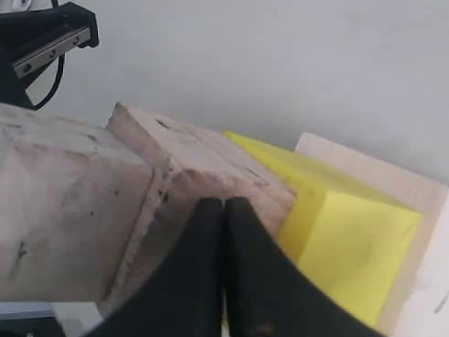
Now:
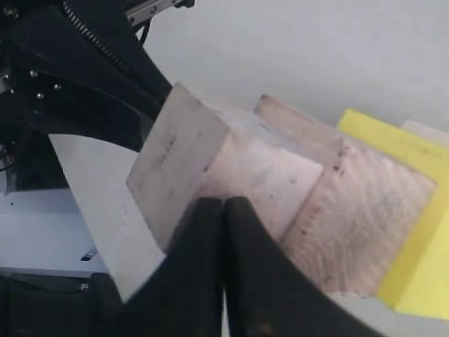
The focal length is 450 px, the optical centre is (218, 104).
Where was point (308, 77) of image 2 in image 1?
[234, 88]
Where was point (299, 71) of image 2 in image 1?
[226, 84]
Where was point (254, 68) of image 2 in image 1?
[184, 84]
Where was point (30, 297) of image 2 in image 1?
out of view
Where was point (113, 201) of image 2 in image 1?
hidden
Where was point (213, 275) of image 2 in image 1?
on the gripper
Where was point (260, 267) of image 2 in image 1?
on the gripper
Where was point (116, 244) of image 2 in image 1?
hidden
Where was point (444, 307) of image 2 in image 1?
hidden
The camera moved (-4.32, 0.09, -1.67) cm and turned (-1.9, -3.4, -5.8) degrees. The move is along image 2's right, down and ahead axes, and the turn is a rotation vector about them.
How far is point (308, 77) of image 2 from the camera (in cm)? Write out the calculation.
Match in image 1: (234, 88)
Lens distortion: small
Without the rotation = (234, 88) rotated by (1.9, 3.4, 5.8) degrees = (263, 76)
Parallax in x = 263 - 308 = -45 px
Pixels from centre = 263 - 218 = 45 px
Depth = (focal length * move right - pixels from centre * move ahead) / parallax = (450 * (-4.32) - 45 * (-1.67)) / (-45) = (-1944 - (-75.15)) / (-45) = -1868.85 / (-45) = 41.5 cm
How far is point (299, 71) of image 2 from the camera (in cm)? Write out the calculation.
Match in image 1: (226, 84)
Lens distortion: small
Without the rotation = (226, 84) rotated by (1.9, 3.4, 5.8) degrees = (256, 71)
Parallax in x = 256 - 299 = -43 px
Pixels from centre = 256 - 218 = 38 px
Depth = (focal length * move right - pixels from centre * move ahead) / parallax = (450 * (-4.32) - 38 * (-1.67)) / (-43) = (-1944 - (-63.46)) / (-43) = -1880.54 / (-43) = 43.7 cm
